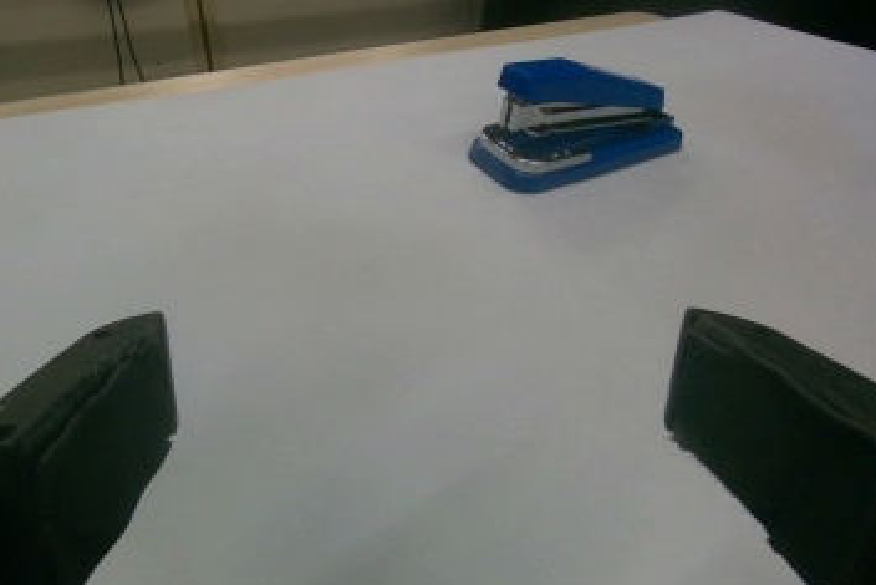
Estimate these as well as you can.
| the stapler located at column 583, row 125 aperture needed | 6.5 cm |
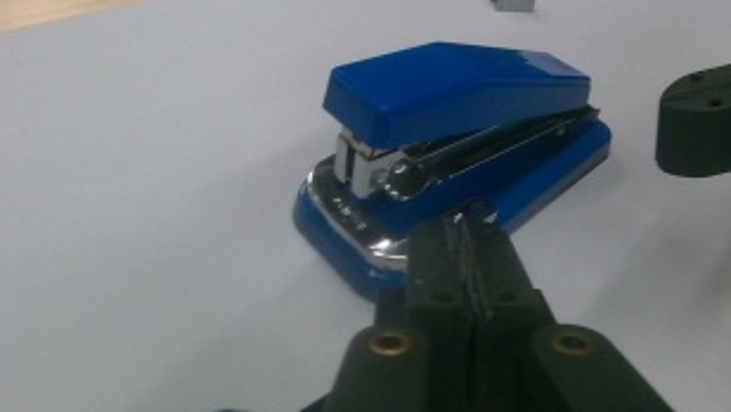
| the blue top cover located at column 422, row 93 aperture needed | 2.7 cm |
